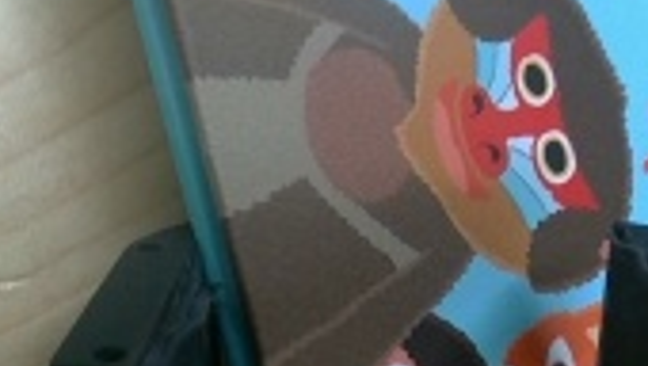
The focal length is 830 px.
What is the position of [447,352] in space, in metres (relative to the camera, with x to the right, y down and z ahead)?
(0.015, 0.021, 0.098)

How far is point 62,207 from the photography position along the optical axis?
0.355 feet

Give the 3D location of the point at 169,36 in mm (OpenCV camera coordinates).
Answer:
(-17, -16, 92)

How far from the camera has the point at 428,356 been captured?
97 millimetres

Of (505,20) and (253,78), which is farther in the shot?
(505,20)

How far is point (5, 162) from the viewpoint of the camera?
10.6cm

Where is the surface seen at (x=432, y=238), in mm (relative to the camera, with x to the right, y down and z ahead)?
(13, 7, 102)

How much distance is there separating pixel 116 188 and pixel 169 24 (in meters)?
0.029

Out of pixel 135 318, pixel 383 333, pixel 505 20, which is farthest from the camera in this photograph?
pixel 505 20

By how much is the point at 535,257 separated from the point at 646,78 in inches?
1.65

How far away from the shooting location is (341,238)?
9.6 cm

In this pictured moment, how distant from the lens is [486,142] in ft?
0.361

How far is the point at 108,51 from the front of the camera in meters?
0.114

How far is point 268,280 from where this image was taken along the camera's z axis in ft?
0.294

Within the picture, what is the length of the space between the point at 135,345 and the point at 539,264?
0.201 feet

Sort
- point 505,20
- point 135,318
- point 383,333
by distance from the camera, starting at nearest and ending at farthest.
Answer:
point 135,318
point 383,333
point 505,20

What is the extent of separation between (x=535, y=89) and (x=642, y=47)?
0.029 metres

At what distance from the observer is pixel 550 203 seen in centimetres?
11.5

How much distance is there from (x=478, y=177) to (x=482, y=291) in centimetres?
1.5

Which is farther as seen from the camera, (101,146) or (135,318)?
(101,146)

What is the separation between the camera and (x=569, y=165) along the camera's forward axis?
119 millimetres

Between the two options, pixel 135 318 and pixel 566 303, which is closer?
pixel 135 318

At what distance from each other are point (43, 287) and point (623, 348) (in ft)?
0.235
